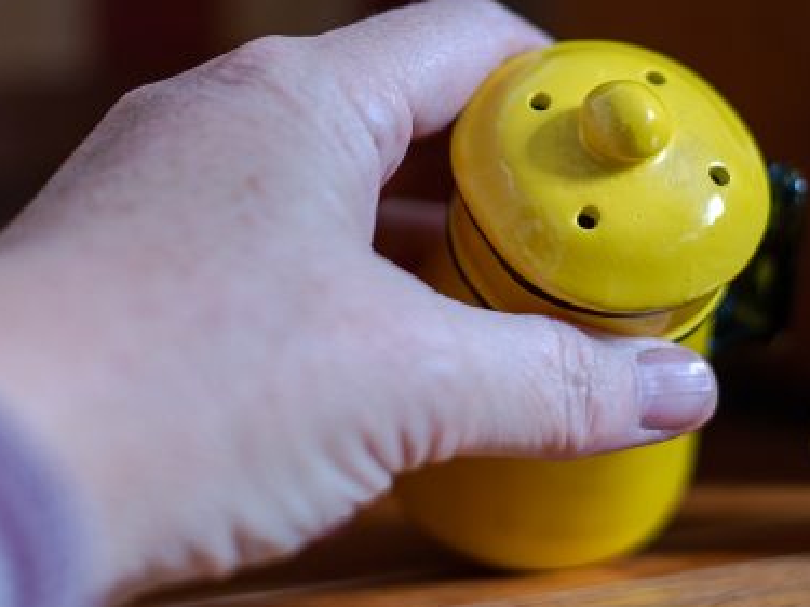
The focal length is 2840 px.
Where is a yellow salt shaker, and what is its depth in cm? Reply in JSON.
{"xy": [601, 258], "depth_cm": 47.8}
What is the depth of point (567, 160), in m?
0.484
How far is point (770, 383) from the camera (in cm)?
71.4
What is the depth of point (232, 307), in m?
0.438
